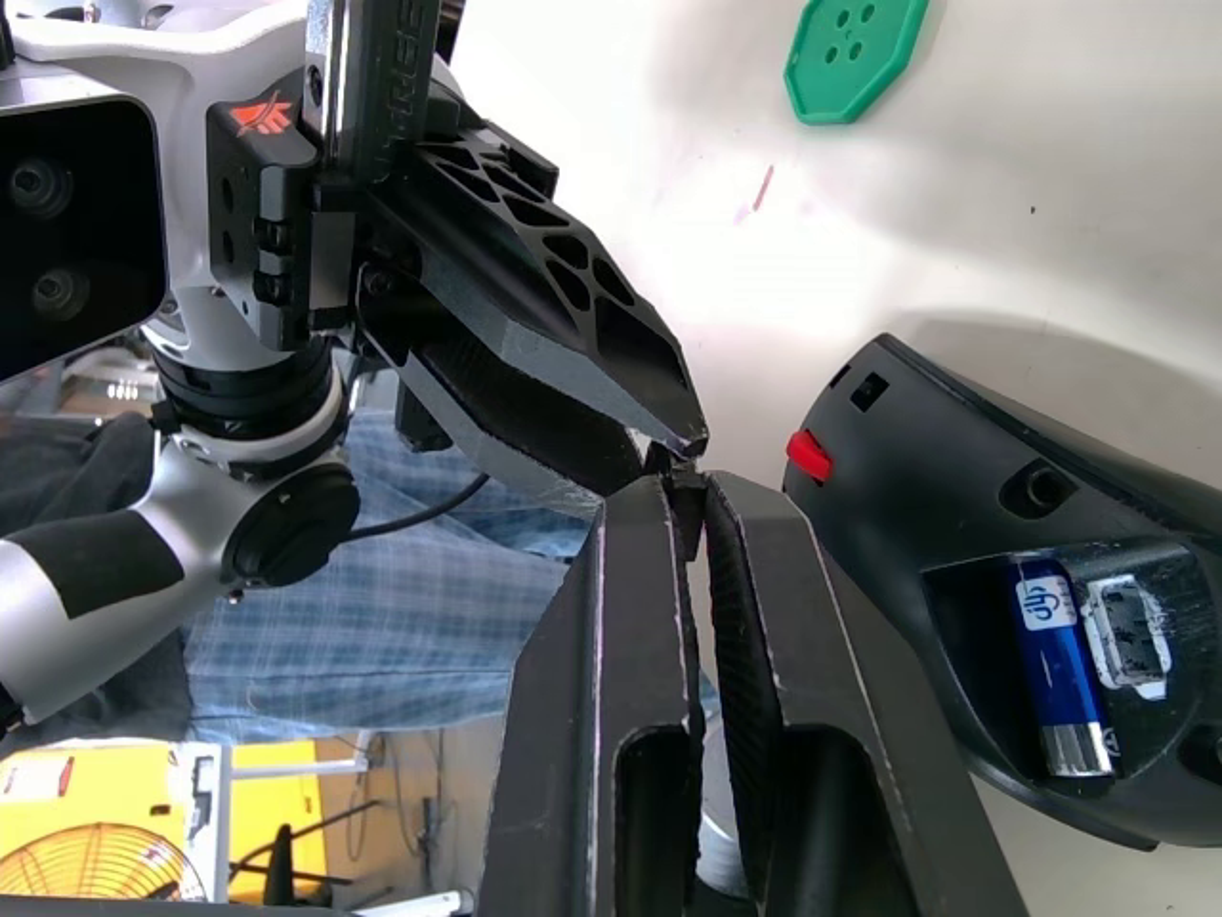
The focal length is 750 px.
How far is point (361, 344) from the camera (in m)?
0.142
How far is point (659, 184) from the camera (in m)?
0.282
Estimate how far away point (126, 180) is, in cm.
11.6
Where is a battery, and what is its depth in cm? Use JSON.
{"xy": [1049, 660], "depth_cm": 12.2}
